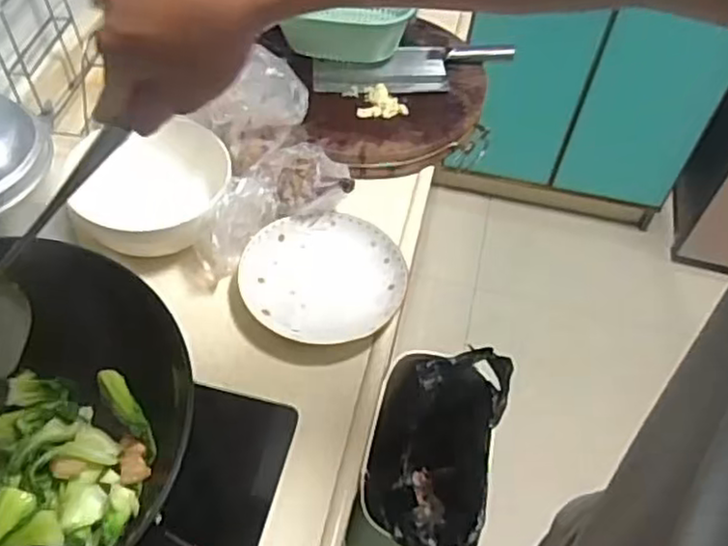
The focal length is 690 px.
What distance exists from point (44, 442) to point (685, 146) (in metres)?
1.90

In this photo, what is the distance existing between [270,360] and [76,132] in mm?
466

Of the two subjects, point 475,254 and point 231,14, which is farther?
point 475,254

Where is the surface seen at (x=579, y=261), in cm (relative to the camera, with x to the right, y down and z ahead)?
(62.9, -3.2, 207.3)

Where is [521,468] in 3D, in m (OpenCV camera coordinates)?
(0.379, 0.473, 1.701)

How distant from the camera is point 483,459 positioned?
93.7 centimetres

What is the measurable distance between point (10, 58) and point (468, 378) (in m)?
0.76

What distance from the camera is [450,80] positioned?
1068mm

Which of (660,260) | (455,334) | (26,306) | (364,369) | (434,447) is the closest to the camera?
(26,306)

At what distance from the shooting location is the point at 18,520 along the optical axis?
0.52 meters

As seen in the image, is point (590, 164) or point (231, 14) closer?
point (231, 14)

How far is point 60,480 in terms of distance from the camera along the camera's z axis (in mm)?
560

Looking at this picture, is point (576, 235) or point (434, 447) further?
point (576, 235)

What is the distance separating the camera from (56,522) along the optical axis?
0.53m

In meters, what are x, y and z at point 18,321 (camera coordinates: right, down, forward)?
(-0.310, 0.044, 0.607)

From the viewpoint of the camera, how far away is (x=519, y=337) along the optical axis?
188.4 centimetres

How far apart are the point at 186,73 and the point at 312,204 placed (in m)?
0.49

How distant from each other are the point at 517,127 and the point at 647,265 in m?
0.57

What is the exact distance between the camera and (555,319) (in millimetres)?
1907

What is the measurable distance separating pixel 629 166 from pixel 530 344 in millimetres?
629

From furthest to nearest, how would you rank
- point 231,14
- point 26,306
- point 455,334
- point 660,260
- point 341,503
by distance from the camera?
point 660,260 → point 455,334 → point 341,503 → point 26,306 → point 231,14

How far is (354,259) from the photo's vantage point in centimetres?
88.1

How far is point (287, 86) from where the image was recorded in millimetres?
903
